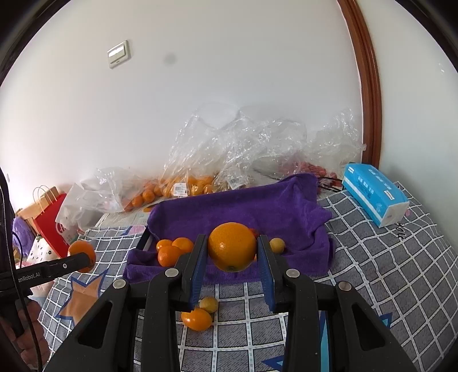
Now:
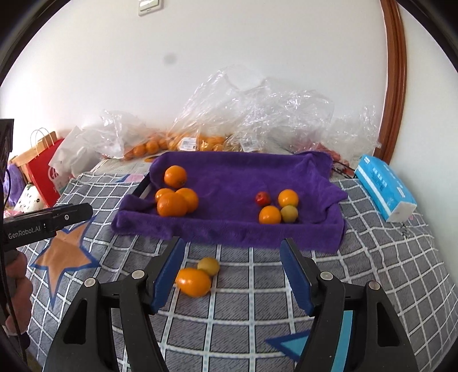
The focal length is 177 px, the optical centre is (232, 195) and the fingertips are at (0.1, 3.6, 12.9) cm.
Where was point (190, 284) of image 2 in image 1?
[194, 321]
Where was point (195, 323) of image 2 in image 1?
[203, 352]
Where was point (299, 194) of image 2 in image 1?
[288, 220]
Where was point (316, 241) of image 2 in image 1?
[305, 266]
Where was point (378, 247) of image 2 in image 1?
[371, 258]
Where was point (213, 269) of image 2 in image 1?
[212, 306]
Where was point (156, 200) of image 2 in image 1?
[157, 251]
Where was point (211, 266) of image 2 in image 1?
[210, 304]
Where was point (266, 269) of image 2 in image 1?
[260, 300]
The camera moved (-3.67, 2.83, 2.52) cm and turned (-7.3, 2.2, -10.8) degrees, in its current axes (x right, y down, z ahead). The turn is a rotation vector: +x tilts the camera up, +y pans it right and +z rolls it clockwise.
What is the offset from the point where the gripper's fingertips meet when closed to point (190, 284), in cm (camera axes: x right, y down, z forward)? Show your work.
Same point in image 1: (194, 321)
Lens distortion: too large to triangulate
Depth by eye ≈ 16.1 cm
Right of the camera ≈ -4.3 cm
Down from the camera ≈ 9.1 cm
From the fingertips = (right, down, depth) - fingertips = (-4.3, 9.1, 16.1) - (0.1, 3.6, 12.9) = (-4.4, 5.5, 3.2) cm
Would closing now pinch that exact spot? no
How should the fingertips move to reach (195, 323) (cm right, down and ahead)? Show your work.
Same point in image 1: (203, 352)
Lens distortion: too large to triangulate
Depth by eye ≈ 14.3 cm
Right of the camera ≈ -3.7 cm
Down from the camera ≈ 13.2 cm
From the fingertips = (right, down, depth) - fingertips = (-3.7, 13.2, 14.3) - (0.1, 3.6, 12.9) = (-3.8, 9.6, 1.4) cm
Would closing now pinch that exact spot? no
